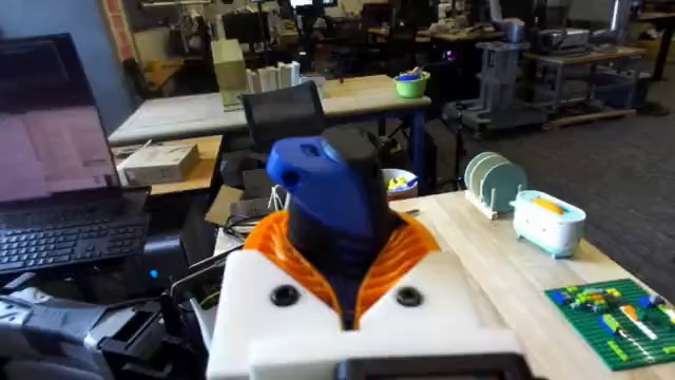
Estimate the camera's range to the spot at pixel (63, 64). In feet, please. Format: JSON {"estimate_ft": 3.1}
The spot at pixel (102, 318) is how far from the spot at pixel (264, 19)? In feet, please. Format: JSON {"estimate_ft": 11.4}
Who's farther from the camera here, the spot at pixel (196, 139) or the spot at pixel (534, 89)? Format: JSON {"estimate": "spot at pixel (534, 89)"}
Estimate the distance from the camera to the spot at pixel (262, 23). In feet, please. Format: JSON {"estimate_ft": 11.3}
whats closer to the camera the spot at pixel (319, 102) or the spot at pixel (264, 19)
Format: JSON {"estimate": "spot at pixel (319, 102)"}
What distance is there between the spot at pixel (534, 89) and the spot at pixel (262, 23)? In feet, please. Format: JSON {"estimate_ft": 8.8}
